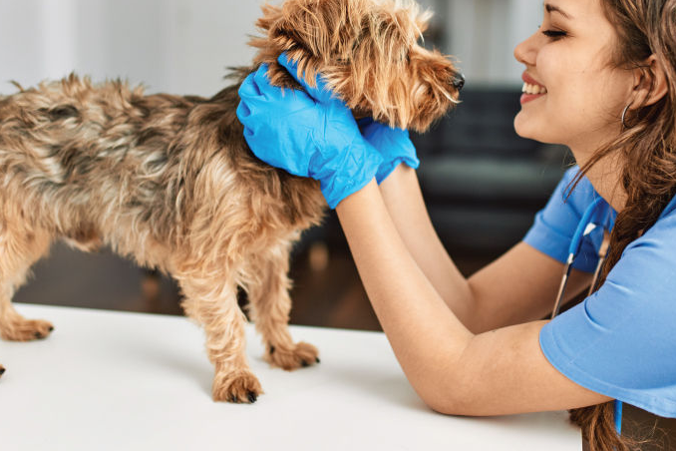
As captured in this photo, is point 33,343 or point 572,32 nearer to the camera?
point 572,32

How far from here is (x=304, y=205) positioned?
141 cm

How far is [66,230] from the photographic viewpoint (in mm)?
1488

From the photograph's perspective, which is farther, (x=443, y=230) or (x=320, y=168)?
(x=443, y=230)

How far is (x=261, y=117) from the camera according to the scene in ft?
4.25

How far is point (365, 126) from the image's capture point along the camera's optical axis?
1.50m

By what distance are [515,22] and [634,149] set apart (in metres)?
7.79

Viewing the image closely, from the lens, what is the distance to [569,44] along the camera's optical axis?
1.10 meters

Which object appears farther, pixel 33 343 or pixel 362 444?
pixel 33 343

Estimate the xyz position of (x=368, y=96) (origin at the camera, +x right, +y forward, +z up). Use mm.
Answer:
(53, 1350, 225)

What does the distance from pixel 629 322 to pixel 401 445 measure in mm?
343

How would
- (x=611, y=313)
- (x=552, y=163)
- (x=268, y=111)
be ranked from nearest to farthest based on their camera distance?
(x=611, y=313), (x=268, y=111), (x=552, y=163)

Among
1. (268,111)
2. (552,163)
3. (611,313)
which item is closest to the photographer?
(611,313)

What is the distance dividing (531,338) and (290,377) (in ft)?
1.53

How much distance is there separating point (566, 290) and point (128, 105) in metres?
0.91

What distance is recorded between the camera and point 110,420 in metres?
1.14

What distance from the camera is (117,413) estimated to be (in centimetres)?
116

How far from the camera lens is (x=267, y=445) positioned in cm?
106

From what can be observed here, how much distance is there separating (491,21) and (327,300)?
569 centimetres

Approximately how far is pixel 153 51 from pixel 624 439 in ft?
30.1

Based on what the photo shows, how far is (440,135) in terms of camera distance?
596 cm

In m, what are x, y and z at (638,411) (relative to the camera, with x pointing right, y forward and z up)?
(1.23, 3.14, -0.76)

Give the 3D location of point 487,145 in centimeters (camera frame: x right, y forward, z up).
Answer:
(117, 602, 63)
